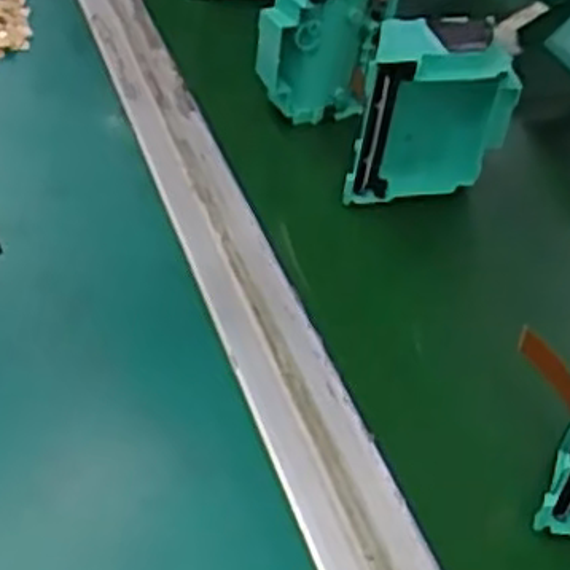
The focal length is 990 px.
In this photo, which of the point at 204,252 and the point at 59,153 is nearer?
the point at 204,252

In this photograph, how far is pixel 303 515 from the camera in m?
0.323

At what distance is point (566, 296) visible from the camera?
472 millimetres

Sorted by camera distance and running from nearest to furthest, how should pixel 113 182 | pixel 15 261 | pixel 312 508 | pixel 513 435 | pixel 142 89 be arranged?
1. pixel 312 508
2. pixel 513 435
3. pixel 15 261
4. pixel 113 182
5. pixel 142 89

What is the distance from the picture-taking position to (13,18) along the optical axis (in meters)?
0.565

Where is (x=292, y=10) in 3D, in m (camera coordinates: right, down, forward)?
(0.003, -0.133, 0.492)

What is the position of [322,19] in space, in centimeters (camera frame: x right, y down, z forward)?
(1.7, -12.8, 48.9)

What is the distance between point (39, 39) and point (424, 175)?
0.781 feet

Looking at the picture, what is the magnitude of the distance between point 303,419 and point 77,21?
0.340 m

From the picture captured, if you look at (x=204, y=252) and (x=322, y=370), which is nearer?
(x=322, y=370)

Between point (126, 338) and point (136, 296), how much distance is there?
0.057 ft

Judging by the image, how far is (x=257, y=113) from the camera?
69.6 centimetres

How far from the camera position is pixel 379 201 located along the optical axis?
1.575 feet

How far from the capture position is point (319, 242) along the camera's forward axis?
18.61 inches

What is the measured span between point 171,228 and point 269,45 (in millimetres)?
131

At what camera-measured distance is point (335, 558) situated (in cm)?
31.1

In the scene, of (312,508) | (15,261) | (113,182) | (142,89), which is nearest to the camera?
(312,508)

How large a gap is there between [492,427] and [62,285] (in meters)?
0.181

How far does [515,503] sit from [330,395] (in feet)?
0.246

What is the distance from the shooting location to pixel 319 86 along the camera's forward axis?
1.688 ft

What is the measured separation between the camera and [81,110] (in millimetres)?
507

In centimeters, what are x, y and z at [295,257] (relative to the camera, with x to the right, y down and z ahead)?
(0.5, -1.3, 46.9)

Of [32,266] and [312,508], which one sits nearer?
[312,508]
